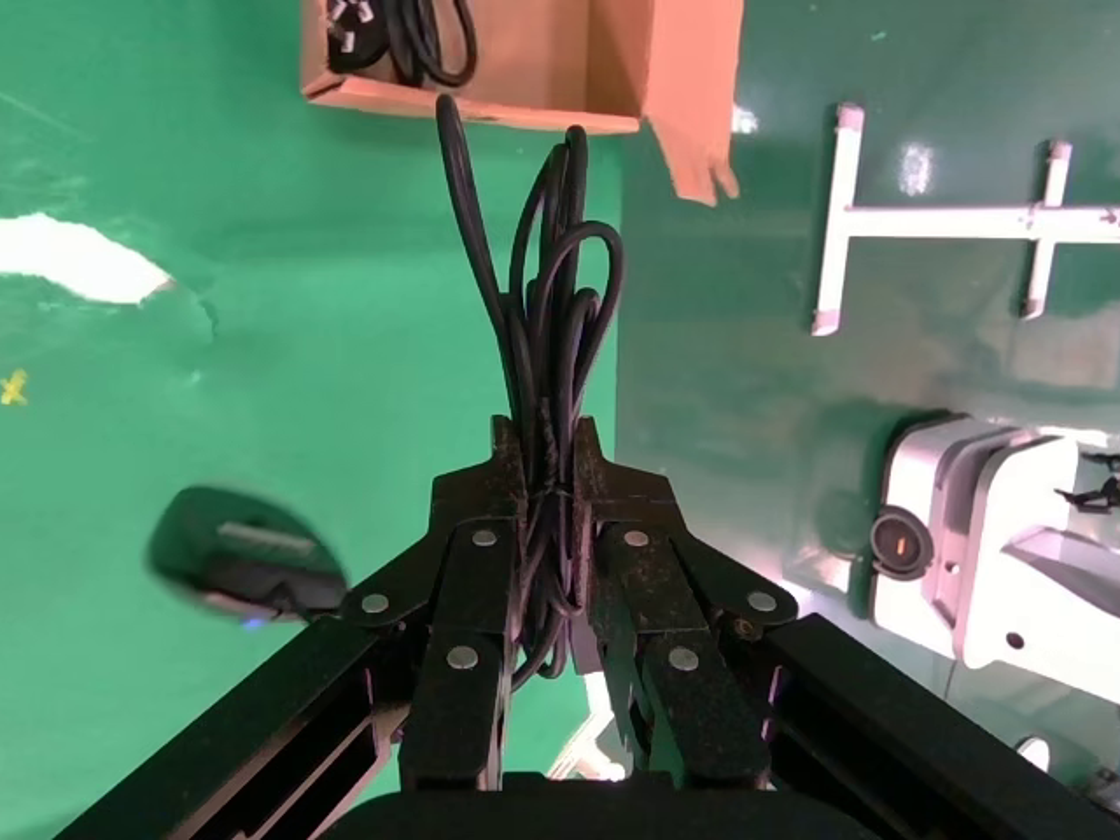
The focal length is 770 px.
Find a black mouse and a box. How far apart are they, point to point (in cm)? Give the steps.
Black mouse: pixel (245, 557), depth ≈ 41.0 cm
Box: pixel (620, 53), depth ≈ 43.9 cm
Difference across the image ≈ 35.3 cm
Depth difference = 43.9 − 41.0 = 2.9 cm
Distance = √(difference across the image² + depth difference²) = √(35.3² + 2.9²) = 35.4 cm
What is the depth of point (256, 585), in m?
0.42
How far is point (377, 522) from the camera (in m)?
0.45
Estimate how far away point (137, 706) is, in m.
0.40
